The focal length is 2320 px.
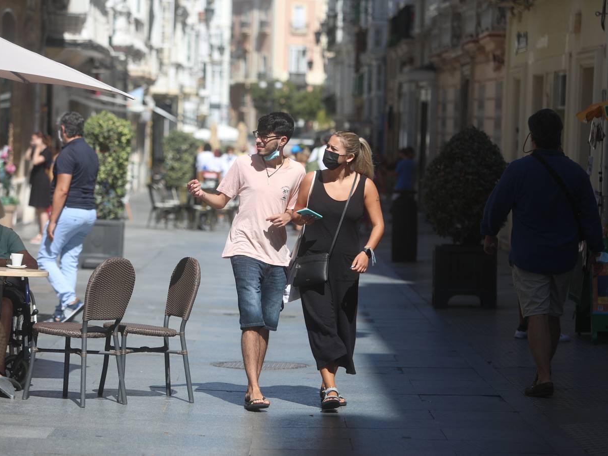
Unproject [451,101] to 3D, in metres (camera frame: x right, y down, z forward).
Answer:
(3.97, -3.41, 62.52)

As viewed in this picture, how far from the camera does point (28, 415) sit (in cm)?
1412

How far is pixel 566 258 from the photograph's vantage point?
619 inches

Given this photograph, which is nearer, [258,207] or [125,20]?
[258,207]

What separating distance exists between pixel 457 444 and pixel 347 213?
7.10 feet

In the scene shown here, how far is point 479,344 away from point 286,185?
6.01 metres

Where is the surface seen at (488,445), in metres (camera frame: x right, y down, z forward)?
(1.06, 1.25, 13.31)

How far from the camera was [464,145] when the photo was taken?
991 inches

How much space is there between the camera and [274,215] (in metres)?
14.8

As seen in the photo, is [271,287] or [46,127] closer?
[271,287]

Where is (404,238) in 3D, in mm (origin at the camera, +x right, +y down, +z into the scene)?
(1598, 173, 36853)

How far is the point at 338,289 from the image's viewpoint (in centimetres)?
1501

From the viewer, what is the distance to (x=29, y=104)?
5109 centimetres

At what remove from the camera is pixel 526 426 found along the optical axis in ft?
47.0

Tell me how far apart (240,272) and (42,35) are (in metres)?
36.2

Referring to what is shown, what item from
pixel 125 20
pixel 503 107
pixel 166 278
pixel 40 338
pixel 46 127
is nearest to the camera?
pixel 40 338

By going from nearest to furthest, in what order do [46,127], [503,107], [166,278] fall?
1. [166,278]
2. [503,107]
3. [46,127]

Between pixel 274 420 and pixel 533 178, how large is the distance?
2702 mm

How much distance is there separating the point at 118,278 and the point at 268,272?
1012 millimetres

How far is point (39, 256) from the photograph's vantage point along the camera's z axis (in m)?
21.7

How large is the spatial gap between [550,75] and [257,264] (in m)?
23.0

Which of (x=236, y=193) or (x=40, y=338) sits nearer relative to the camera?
(x=236, y=193)

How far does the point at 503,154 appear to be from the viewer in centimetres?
4468
